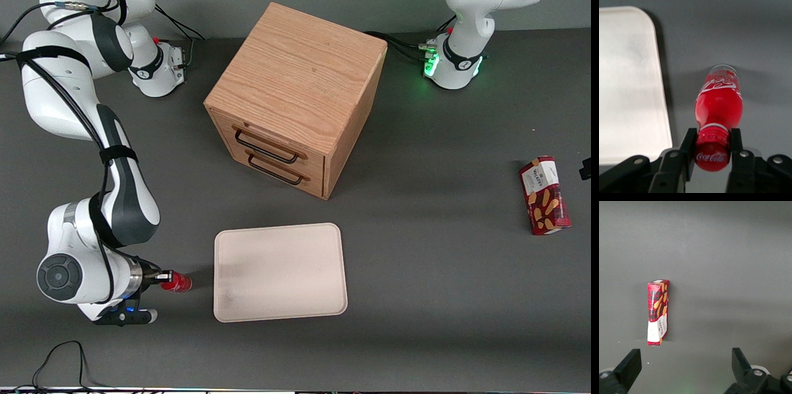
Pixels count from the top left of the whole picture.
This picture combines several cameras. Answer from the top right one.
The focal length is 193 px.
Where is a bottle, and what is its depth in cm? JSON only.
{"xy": [717, 105], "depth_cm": 17.5}
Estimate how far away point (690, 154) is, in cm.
12.5
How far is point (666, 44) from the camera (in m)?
0.29
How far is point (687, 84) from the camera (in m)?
0.31
